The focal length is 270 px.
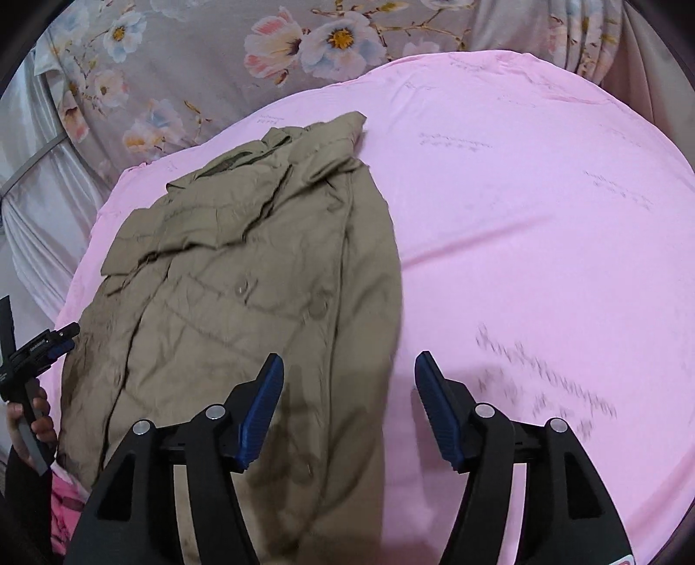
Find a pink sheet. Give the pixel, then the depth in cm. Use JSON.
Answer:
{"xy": [521, 217], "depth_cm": 17.2}

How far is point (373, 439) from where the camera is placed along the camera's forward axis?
11.4 cm

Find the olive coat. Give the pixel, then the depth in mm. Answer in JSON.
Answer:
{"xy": [243, 278], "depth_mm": 194}

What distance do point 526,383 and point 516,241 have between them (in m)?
0.10

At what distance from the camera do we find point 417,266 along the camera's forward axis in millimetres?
175

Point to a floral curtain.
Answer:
(196,57)

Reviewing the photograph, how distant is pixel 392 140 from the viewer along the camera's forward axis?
0.980 ft

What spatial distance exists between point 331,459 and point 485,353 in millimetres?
96

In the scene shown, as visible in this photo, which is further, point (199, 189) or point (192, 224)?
point (199, 189)

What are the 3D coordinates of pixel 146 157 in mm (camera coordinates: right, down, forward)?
(-720, -478, 659)

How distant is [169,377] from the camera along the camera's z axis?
0.524 feet

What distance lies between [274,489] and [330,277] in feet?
0.42

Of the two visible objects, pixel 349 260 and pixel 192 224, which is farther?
pixel 192 224

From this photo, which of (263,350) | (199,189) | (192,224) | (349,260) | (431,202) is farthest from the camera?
(199,189)

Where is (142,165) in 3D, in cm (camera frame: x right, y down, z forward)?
(-74.4, -45.6, 67.0)

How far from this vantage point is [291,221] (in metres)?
0.22

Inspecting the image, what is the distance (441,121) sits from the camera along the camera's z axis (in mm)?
302

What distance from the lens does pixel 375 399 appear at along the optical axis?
124mm

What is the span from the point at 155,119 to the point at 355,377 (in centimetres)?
93.7

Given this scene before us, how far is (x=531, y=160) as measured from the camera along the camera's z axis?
209 millimetres
